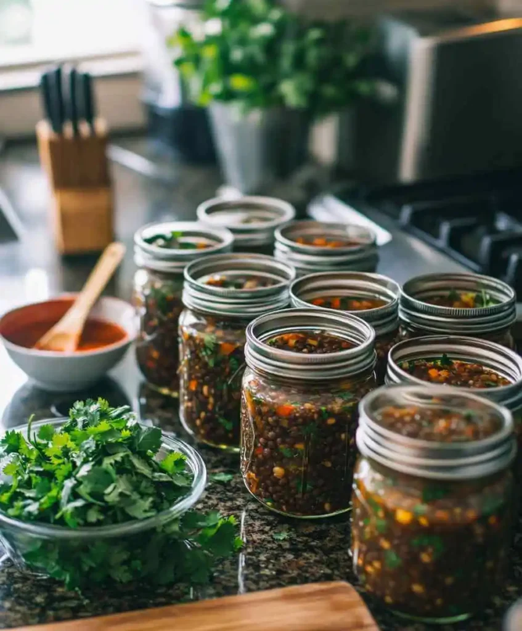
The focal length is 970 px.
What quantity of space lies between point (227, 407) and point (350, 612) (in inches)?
12.0

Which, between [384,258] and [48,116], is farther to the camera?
[48,116]

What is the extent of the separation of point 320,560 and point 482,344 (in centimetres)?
25

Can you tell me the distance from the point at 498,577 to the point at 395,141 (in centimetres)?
115

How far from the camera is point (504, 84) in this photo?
172 centimetres

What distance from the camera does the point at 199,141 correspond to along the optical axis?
2.22 metres

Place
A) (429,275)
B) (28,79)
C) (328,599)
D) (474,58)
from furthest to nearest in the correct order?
(28,79), (474,58), (429,275), (328,599)

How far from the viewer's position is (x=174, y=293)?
1160 mm

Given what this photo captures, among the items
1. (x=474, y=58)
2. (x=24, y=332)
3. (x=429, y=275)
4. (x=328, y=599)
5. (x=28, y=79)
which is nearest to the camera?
(x=328, y=599)

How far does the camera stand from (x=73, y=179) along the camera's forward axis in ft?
5.67

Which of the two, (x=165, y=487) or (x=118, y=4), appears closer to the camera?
(x=165, y=487)

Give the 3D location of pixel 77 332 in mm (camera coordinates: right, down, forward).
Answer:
(-241, 22, 1270)

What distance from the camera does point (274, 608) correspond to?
816 mm

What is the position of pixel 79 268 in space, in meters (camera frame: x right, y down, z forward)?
(-0.32, -0.08, 1.68)

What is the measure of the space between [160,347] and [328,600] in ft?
1.53

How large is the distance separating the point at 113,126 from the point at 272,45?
2.61 feet

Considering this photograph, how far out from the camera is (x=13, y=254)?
5.69 feet

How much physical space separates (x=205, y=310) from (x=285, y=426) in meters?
0.19

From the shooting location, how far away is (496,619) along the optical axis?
81 centimetres

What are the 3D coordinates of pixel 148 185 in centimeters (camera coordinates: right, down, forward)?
(-25, -28, 211)

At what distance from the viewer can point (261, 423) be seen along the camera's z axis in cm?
92

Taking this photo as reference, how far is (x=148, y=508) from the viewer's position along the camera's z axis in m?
0.83

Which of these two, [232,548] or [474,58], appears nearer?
[232,548]
